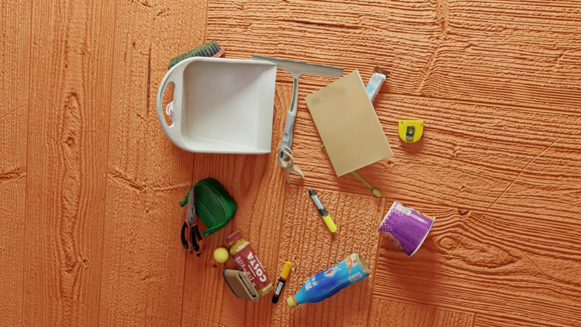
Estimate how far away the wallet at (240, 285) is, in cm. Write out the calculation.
Edges: (223, 270), (258, 299)
Physical size ≈ 11.5 cm
Size in the image = sqrt((258 - 223)^2 + (299 - 270)^2) = 45 px
Focal length ≈ 420 px
Distance = focal length * physical size / size in the image = 420 * 11.5 / 45 = 107.3 cm
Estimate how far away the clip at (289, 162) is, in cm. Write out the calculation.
Edges: (286, 146), (302, 178)
Physical size ≈ 8.9 cm
Size in the image = sqrt((302 - 286)^2 + (178 - 146)^2) = 36 px
Distance = focal length * physical size / size in the image = 420 * 8.9 / 36 = 103.8 cm
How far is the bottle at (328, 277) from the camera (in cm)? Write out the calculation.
Edges: (288, 305), (365, 262)
Physical size ≈ 22.1 cm
Size in the image = sqrt((365 - 288)^2 + (305 - 262)^2) = 88 px
Distance = focal length * physical size / size in the image = 420 * 22.1 / 88 = 105.5 cm
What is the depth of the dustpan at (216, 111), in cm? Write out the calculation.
Edges: (156, 105), (273, 105)
Physical size ≈ 26.0 cm
Size in the image = 273 - 156 = 117 px
Distance = focal length * physical size / size in the image = 420 * 26.0 / 117 = 93.3 cm
